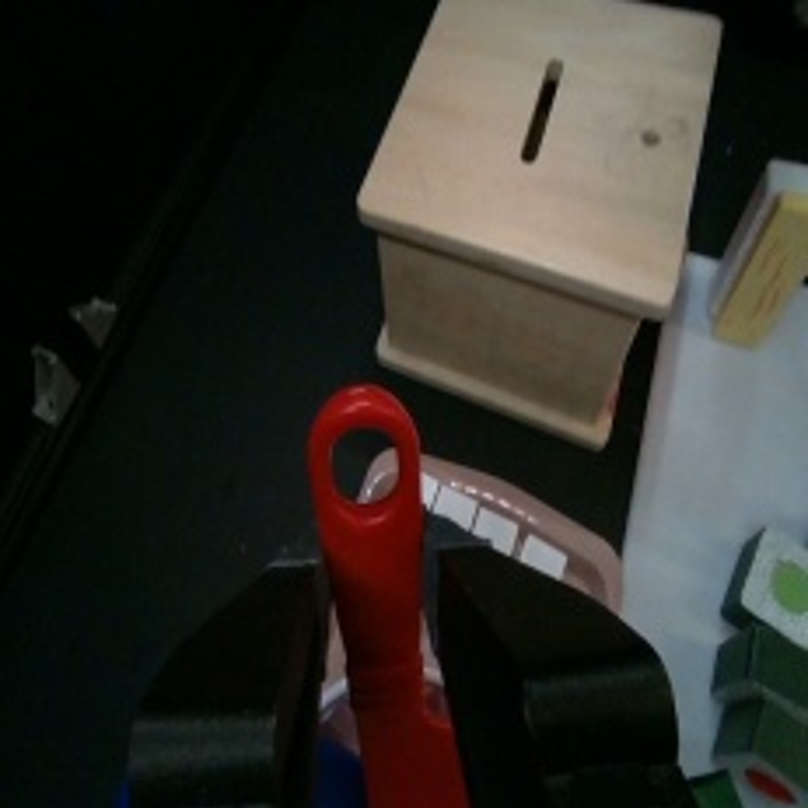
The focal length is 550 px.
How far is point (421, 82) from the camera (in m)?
0.279
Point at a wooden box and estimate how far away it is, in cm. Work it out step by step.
Location: (526, 194)
Endpoints: (389, 129), (682, 244)
Size in pixels = √((682 − 389)² + (244 − 129)²) = 315 px
Real size ≈ 13.9 cm
Depth = focal length × real size ÷ size in pixels = 550 × 13.9 ÷ 315 = 24.3 cm
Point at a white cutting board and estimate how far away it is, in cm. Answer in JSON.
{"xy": [725, 438], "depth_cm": 30.2}
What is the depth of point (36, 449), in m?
0.342
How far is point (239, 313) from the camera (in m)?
0.373
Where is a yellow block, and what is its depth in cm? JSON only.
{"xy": [774, 267], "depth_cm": 28.2}
